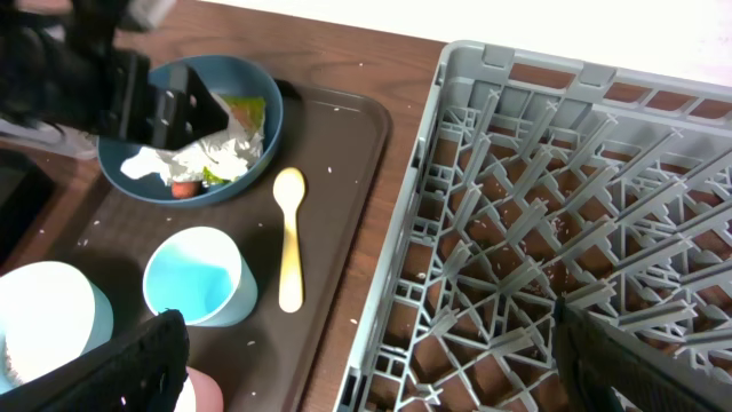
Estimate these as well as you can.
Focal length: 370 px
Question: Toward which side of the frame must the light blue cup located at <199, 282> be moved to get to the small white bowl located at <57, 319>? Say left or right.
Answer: left

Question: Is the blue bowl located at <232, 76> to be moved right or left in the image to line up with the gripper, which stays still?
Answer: right

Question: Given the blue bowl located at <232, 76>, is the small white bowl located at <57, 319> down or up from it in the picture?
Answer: down

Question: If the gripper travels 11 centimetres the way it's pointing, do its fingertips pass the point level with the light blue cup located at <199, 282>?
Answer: no

